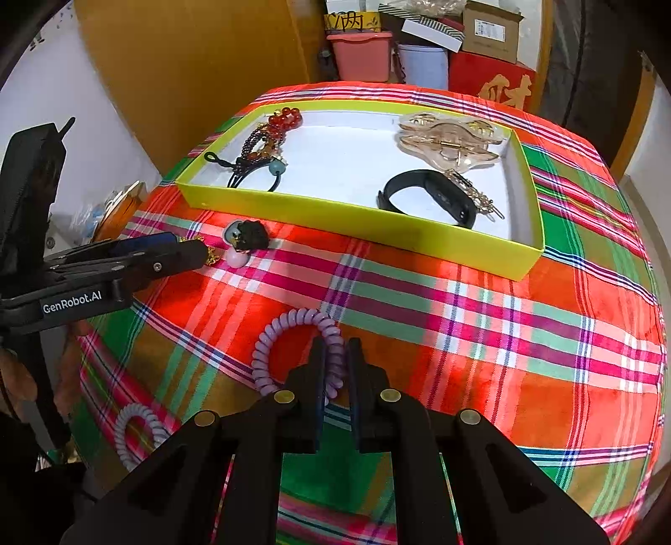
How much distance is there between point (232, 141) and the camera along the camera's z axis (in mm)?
231

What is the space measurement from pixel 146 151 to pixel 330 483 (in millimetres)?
1294

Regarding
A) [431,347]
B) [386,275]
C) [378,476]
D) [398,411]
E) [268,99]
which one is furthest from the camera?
[268,99]

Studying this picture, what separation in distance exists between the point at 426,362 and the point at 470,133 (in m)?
0.172

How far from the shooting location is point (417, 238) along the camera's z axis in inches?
5.47

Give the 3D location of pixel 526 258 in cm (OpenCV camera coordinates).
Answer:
(10.4, -1.2, 11.1)

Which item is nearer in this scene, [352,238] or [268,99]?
[352,238]

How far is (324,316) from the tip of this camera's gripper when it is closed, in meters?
0.019

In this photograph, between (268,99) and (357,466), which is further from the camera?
(268,99)

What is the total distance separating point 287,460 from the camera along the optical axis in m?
0.104

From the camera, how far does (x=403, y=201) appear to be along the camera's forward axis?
173mm

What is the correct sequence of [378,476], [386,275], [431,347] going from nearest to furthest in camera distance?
[378,476] → [431,347] → [386,275]

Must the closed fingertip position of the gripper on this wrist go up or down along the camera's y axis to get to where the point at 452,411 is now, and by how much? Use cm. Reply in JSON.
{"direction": "down", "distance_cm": 2.7}

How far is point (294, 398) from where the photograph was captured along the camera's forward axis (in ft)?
0.249

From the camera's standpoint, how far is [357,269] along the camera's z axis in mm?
151

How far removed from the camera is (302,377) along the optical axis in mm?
90

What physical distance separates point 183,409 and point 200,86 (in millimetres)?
892

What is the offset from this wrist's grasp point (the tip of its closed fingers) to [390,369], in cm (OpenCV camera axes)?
(2.7, 0.7, -0.9)

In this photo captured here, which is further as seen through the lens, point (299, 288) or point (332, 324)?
point (299, 288)

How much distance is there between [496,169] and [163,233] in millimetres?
297

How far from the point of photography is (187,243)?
13.8 cm

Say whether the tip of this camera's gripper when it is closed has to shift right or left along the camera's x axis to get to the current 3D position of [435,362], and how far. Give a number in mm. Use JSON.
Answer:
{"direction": "right", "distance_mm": 50}

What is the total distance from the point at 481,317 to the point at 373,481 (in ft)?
0.335

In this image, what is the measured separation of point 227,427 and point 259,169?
0.708 ft

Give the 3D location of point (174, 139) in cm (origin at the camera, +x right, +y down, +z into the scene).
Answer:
(-63.2, -56.0, 75.9)

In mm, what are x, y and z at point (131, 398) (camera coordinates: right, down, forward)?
(-144, 84, 127)

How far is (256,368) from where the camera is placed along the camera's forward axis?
125 mm
